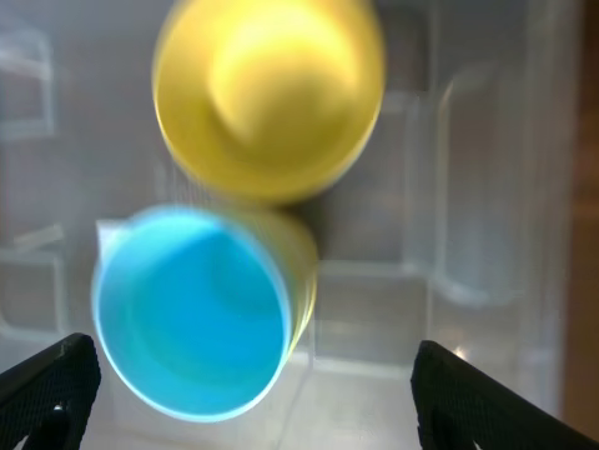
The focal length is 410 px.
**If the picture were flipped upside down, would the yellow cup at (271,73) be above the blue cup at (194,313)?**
no

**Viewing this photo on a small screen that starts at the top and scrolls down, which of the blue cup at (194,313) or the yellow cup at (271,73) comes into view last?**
the blue cup

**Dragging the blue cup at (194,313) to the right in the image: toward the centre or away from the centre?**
toward the centre

